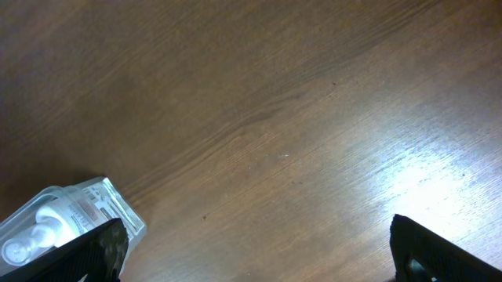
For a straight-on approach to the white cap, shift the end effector 0.234 meters to the left and 0.142 meters down.
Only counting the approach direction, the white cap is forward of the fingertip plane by 0.131 meters.
